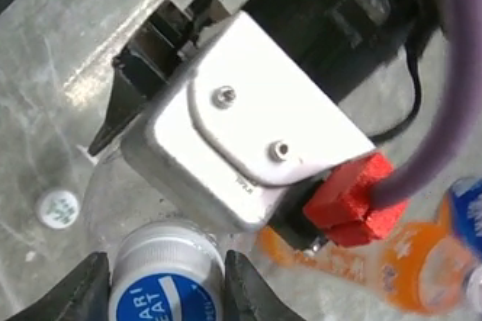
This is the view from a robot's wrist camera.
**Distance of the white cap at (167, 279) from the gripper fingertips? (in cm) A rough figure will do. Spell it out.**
One centimetre

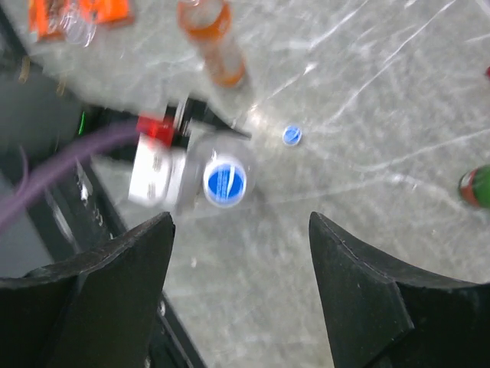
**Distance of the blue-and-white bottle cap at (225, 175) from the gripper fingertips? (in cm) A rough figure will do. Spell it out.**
Six centimetres

